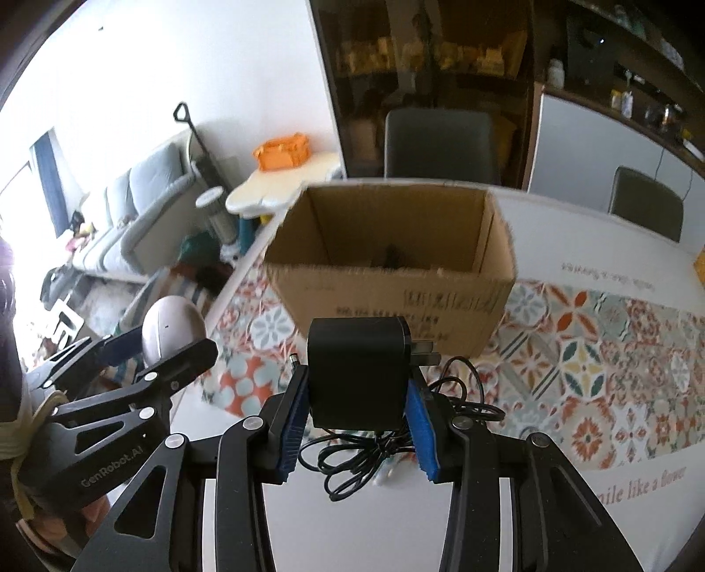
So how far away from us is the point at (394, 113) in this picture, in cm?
Looks like 72.2 cm.
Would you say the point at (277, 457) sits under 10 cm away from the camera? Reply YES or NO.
YES
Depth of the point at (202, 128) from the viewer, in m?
Estimated at 1.412 m.
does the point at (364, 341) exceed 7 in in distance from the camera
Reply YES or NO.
NO
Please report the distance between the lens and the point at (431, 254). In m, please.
The point at (431, 254) sits about 0.373 m away.
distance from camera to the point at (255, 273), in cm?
The depth is 47.0 cm.
